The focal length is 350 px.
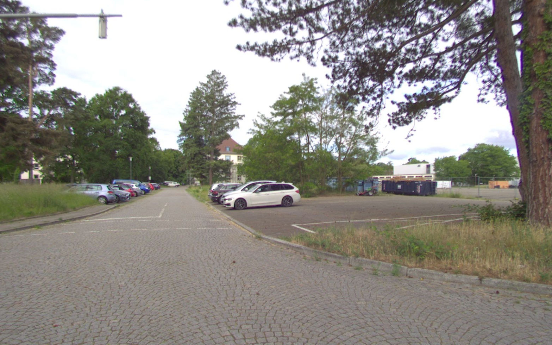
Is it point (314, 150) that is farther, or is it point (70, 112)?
point (70, 112)

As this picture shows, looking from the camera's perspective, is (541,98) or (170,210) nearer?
(541,98)

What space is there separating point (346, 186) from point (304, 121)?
8.35 meters

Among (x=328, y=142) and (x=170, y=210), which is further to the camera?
(x=328, y=142)

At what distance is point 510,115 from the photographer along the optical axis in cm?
1014

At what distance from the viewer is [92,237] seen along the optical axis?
30.3 ft

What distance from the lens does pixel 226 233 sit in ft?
33.8

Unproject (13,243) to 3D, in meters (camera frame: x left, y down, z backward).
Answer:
(6.41, 1.69, -8.48)

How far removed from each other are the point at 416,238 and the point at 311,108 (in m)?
22.7

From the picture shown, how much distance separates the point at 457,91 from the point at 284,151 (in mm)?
16947

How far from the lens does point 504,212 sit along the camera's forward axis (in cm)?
997

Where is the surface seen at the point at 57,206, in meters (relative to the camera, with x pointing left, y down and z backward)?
(10.56, 1.58, -16.82)

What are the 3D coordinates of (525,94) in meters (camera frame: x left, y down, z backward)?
(-6.28, -1.89, -8.95)

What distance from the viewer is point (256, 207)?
20.7m

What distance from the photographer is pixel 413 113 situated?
1409cm

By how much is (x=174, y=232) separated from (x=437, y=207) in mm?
12434

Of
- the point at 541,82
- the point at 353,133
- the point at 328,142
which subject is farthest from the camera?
the point at 353,133

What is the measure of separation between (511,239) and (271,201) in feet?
45.7

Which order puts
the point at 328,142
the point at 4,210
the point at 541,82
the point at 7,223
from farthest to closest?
the point at 328,142
the point at 4,210
the point at 7,223
the point at 541,82

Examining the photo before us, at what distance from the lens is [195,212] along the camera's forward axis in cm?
1781

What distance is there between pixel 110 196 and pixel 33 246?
690 inches

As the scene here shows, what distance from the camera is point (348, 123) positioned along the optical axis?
111 ft

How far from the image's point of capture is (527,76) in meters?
8.80
